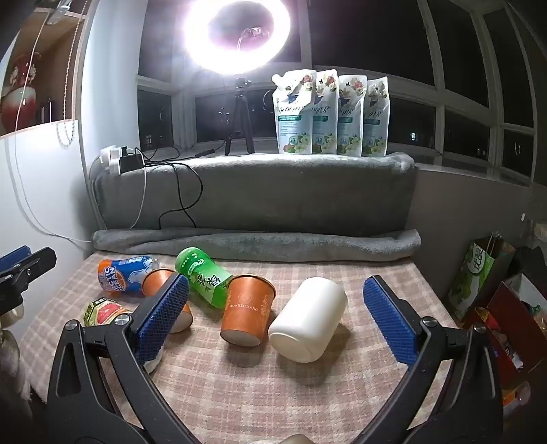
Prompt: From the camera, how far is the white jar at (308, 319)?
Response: 20.6 cm from the camera.

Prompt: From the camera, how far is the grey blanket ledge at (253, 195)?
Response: 42.3 cm from the camera.

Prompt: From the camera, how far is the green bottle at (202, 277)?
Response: 30.0 cm from the camera.

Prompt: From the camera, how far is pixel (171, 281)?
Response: 9.6 cm from the camera.

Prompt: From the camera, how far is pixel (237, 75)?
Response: 43.0 cm from the camera.

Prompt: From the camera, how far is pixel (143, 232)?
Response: 44.5 cm from the camera.

